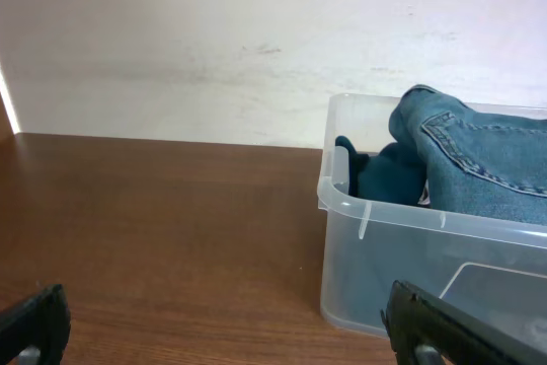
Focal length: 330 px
**Question:** left or right of the jaws: the jeans located at 485,152
Answer in JSON.
**Answer:** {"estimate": "right"}

**Question:** How far in the gripper's pointing direction does the container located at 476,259 lie beyond the fingertips in centimeters? Answer in JSON.
**Answer:** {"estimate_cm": 9.1}

**Question:** To center the gripper on the container, go left or right? Answer in JSON.
**Answer:** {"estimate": "right"}

**Question:** How far to go forward till I'm level with the jeans located at 485,152 in centimeters? Answer in JSON.
**Answer:** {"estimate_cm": 18.5}

